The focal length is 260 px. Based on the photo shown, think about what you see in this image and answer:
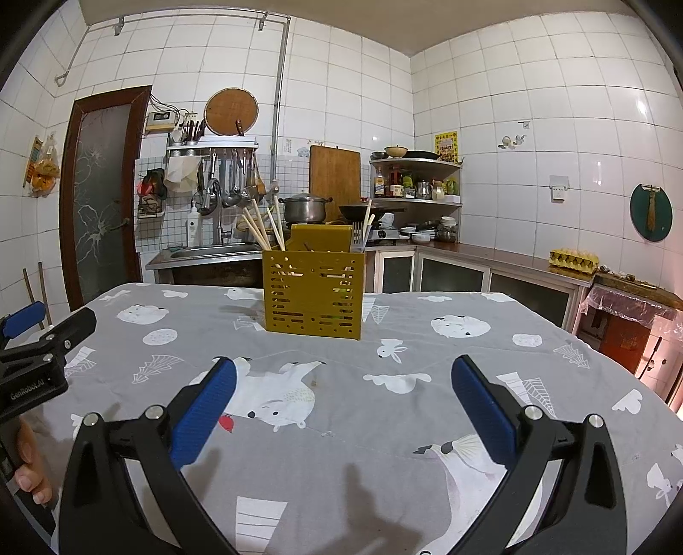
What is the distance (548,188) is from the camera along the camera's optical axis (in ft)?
4.11

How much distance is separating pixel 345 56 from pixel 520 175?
67.52 inches

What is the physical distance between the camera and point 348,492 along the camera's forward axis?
141 mm

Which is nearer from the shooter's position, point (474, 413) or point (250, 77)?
point (474, 413)

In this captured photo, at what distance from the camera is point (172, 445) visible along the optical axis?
53 millimetres

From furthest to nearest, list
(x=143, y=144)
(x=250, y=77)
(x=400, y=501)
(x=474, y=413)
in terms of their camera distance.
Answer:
(x=250, y=77) > (x=143, y=144) > (x=400, y=501) > (x=474, y=413)

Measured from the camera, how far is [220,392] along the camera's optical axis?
88mm

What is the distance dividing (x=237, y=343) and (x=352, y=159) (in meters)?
1.87

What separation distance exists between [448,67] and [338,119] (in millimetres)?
1195

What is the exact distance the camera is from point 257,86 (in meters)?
1.40

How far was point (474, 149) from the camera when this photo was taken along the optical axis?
169.3 cm

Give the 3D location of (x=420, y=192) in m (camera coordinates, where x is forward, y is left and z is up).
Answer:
(1.893, -0.599, 0.673)

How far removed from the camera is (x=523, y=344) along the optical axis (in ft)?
1.12

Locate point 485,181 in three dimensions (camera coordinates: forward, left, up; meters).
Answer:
(1.678, -1.076, 0.746)

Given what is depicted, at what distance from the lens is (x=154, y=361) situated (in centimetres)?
27.5

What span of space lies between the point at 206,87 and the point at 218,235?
41.45 inches

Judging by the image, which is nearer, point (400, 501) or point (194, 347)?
point (400, 501)
